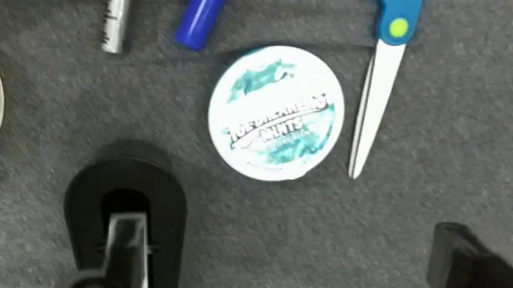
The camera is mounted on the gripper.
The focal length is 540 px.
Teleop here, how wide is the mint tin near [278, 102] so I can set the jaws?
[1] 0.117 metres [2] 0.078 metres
[2]
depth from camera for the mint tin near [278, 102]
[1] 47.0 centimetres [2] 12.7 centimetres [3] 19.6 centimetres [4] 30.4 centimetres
[4]
